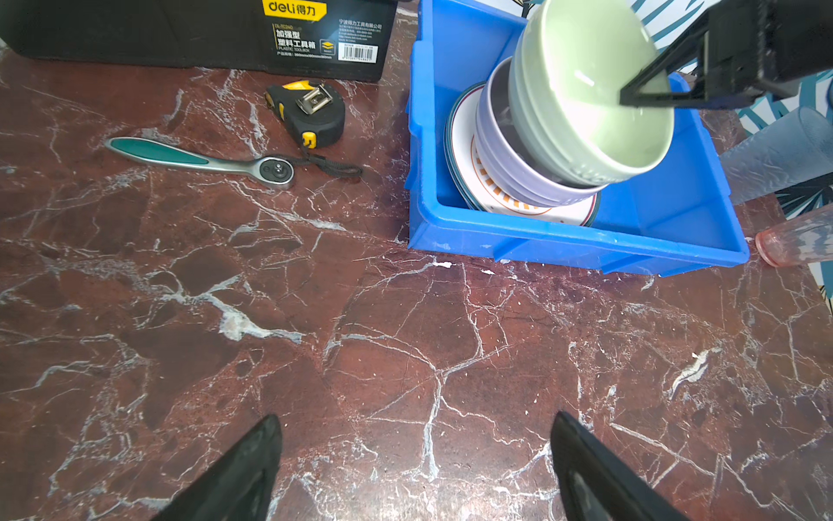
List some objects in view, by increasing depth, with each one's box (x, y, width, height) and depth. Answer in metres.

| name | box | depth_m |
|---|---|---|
| lavender bowl | [475, 58, 132, 149] | 0.257 |
| green ratchet wrench | [105, 137, 190, 53] | 0.276 |
| black yellow tape measure | [265, 80, 80, 69] | 0.290 |
| white plate | [446, 84, 154, 142] | 0.304 |
| blue plastic bin | [406, 0, 343, 276] | 0.366 |

